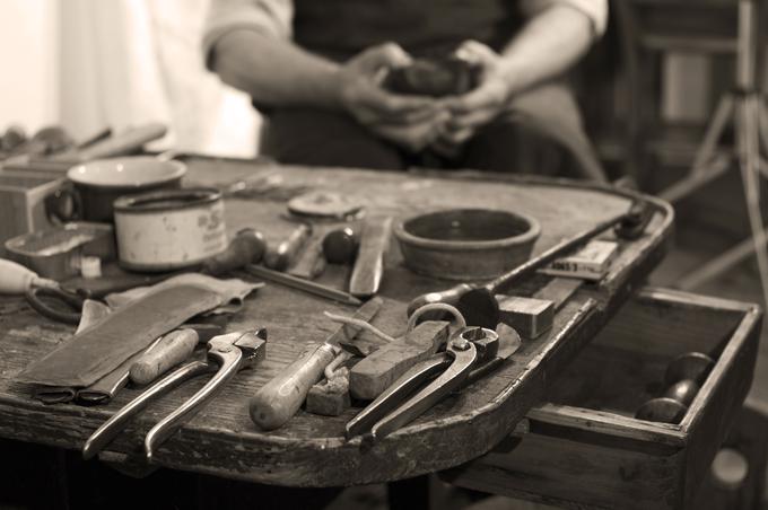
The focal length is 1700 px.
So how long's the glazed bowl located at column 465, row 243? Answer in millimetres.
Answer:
Roughly 150 millimetres.
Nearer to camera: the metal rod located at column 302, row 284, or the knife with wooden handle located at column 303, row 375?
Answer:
The knife with wooden handle is closer.
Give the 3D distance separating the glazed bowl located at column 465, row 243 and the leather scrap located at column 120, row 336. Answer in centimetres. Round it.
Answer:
That's roughly 39 centimetres.
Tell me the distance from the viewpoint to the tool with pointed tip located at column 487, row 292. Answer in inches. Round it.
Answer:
Looks like 65 inches.
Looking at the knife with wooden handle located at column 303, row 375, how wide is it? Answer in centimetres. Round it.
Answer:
I'd put it at 3 centimetres.
